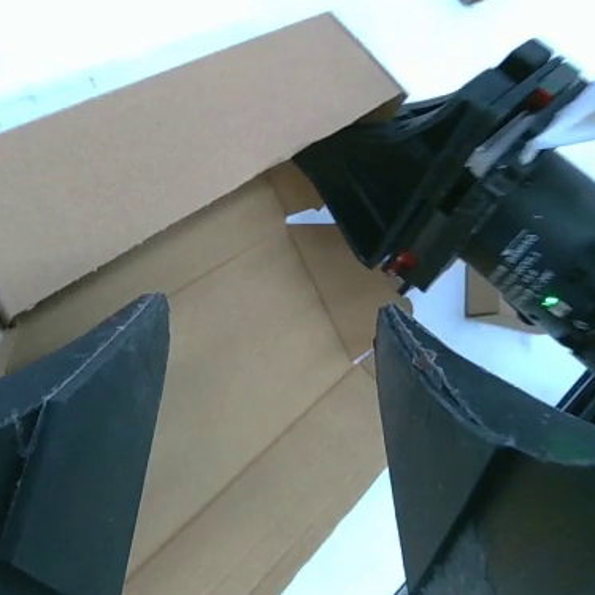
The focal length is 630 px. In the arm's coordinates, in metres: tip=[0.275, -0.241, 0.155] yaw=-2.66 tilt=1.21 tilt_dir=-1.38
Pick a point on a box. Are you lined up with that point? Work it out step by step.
Box: pixel (157, 186)
Where the gripper would land if lowered straight down: (73, 343)
Error right in the picture ≈ -0.012 m (measured parallel to the ground, though from here the point appears right of the landing spot)
Error up in the picture ≈ 0.040 m
Picture right, in the arm's axes = (cos(yaw), sin(yaw)) = (cos(-2.66), sin(-2.66)) = (-0.886, -0.463)
Picture up, in the arm's axes = (-sin(yaw), cos(yaw)) = (0.463, -0.886)
Move = error right × picture right + error up × picture up = -0.012 × (-0.886, -0.463) + 0.040 × (0.463, -0.886) = (0.029, -0.030) m
New position = tip + move = (0.275, -0.241) + (0.029, -0.030) = (0.304, -0.271) m
Distance to move = √(0.029² + (-0.030)²) = 0.042 m
Lined up (within 0.02 m)? 0.042 ≥ 0.02, so no
